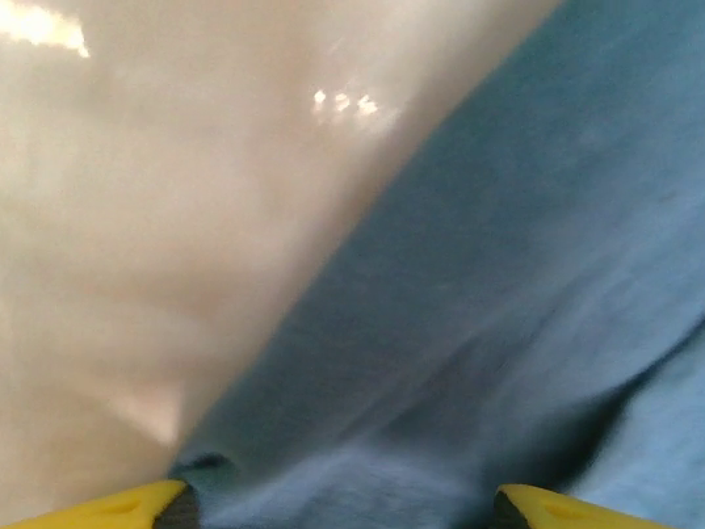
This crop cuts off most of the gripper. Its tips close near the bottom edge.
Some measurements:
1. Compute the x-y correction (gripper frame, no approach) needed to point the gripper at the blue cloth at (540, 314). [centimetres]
3.5 cm to the right; 3.2 cm up
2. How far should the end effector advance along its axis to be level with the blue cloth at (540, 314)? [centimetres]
1.5 cm
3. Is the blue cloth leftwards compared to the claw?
No
